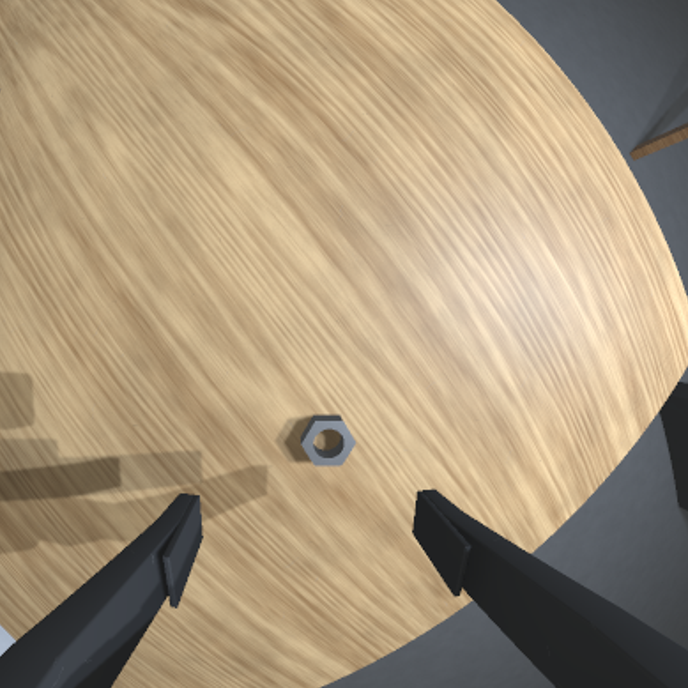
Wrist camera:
Question: Compute the lateral displacement of the nut from the center of the fingertips.
Answer: 1.8 centimeters right

Question: Compute the lateral displacement of pixel [547, 198] from the center of the fingertips.
Answer: 16.8 centimeters right

Question: Compute the lateral displacement of pixel [39, 453] from the center of the fingertips.
Answer: 17.1 centimeters left

Question: Tool tip moves 15 centimeters along its heading. Still short of the nut afterwards?
Answer: nope

Question: Need depth of pixel [39, 453] from the camera.
Answer: ~21.0 centimeters

Question: vertical distance from gripper axis to pixel [547, 198] (end-effector frame)?
Answer: 15.4 centimeters up

